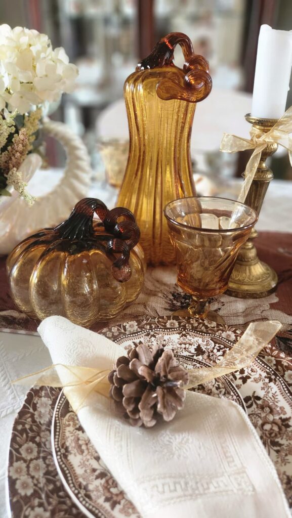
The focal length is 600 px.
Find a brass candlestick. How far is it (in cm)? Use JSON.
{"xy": [248, 258], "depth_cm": 72.8}
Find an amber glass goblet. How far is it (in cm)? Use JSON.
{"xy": [207, 246], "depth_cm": 60.1}
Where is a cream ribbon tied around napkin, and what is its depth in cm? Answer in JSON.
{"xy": [196, 376], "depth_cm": 52.2}
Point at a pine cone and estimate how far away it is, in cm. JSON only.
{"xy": [148, 385], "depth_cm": 49.7}
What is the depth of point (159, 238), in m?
0.744
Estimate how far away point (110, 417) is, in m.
0.494
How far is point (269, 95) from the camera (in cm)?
64.0
